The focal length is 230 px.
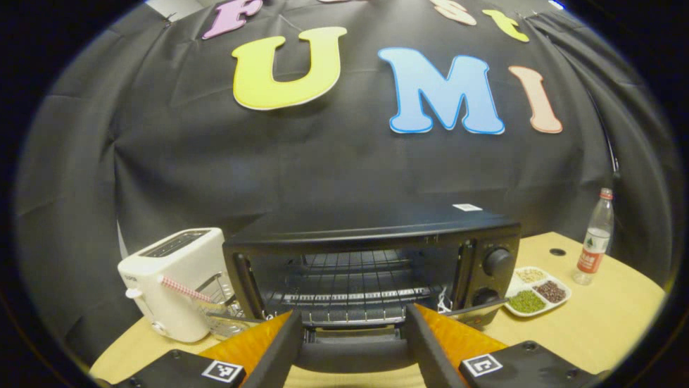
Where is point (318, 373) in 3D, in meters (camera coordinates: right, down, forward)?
(-0.035, 0.261, 0.201)

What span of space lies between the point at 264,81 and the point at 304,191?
14.25 inches

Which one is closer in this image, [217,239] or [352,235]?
[352,235]

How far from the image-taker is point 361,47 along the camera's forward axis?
51.1 centimetres

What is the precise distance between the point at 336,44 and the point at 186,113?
48.4 cm

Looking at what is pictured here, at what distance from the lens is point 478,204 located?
1.761ft

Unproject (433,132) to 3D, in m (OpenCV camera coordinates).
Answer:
(0.226, -0.182, 0.526)

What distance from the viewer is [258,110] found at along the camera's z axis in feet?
1.71

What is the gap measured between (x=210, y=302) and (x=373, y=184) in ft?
1.47

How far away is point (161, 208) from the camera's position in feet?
1.80

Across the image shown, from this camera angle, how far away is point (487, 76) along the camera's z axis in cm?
50.9

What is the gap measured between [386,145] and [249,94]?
392 millimetres

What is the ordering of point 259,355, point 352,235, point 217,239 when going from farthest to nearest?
1. point 217,239
2. point 352,235
3. point 259,355

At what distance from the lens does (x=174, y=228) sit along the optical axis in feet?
1.85

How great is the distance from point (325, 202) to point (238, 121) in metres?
0.34

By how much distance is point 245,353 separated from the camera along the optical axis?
7.6 cm

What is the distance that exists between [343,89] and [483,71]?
46.1 cm

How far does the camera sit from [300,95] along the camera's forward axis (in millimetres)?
511

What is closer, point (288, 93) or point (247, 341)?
point (247, 341)

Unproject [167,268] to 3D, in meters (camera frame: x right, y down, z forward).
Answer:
(-0.256, 0.113, 0.232)

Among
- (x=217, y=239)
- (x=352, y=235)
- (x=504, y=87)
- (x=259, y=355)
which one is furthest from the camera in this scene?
(x=504, y=87)

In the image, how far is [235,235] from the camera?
0.824 ft

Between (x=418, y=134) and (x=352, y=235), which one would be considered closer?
(x=352, y=235)
